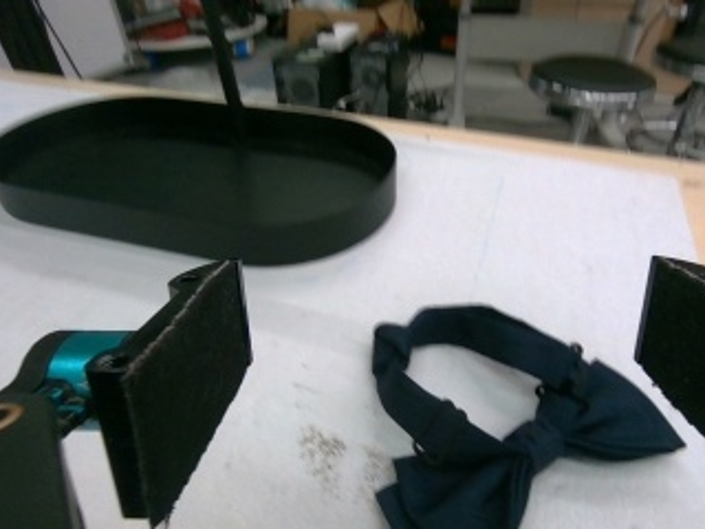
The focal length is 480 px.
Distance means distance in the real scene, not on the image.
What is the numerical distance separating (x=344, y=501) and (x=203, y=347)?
0.387 feet

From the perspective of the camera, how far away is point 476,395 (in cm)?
20.3

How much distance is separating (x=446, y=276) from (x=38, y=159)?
339 millimetres

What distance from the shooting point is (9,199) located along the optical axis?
0.317 m

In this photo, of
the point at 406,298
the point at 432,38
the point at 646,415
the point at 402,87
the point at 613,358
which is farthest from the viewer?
the point at 432,38

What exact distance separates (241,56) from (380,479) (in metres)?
2.994

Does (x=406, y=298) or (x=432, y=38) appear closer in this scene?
(x=406, y=298)

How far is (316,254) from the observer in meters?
0.278

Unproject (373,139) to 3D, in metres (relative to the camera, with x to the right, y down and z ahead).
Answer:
(0.016, -0.092, 0.354)

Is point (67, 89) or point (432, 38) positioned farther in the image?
point (432, 38)

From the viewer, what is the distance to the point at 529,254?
27.6 cm

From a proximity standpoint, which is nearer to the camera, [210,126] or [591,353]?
[591,353]

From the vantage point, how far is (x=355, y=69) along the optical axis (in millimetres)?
1684

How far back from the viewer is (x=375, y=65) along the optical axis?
1.671 m

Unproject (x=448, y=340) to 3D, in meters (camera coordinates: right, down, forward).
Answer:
(0.046, 0.036, 0.225)

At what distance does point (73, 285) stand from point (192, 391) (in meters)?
0.237

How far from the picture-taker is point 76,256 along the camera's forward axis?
0.297 meters

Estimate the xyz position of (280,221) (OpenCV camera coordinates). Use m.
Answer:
(-0.045, -0.028, 0.313)

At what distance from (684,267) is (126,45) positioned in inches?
102.90

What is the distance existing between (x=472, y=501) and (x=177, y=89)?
2.519m

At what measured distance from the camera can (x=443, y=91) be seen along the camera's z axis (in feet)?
7.222

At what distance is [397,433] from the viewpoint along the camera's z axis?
0.191m

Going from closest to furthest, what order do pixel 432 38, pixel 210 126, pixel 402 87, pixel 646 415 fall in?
pixel 646 415, pixel 210 126, pixel 402 87, pixel 432 38
